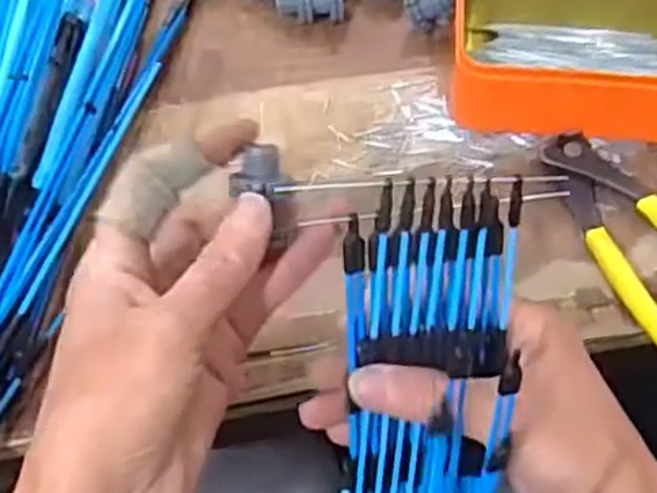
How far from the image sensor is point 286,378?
0.399 m

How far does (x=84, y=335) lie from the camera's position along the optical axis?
0.299 metres

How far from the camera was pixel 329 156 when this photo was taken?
1.511ft

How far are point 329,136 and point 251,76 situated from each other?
0.061 metres

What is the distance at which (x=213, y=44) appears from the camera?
0.508 meters

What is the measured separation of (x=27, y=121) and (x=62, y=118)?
15 millimetres

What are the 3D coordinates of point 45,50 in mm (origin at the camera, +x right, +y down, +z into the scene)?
(-136, -96, 454)

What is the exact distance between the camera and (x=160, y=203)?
1.099 feet

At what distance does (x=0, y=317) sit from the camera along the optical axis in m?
0.383

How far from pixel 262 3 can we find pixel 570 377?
30.4 centimetres

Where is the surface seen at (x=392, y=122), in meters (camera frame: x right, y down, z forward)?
(0.036, -0.067, 0.471)

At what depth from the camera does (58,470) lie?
0.918ft

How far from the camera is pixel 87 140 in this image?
1.451ft

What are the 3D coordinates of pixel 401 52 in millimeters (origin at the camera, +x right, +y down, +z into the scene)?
(44, -112, 500)

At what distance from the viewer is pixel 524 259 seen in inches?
17.05
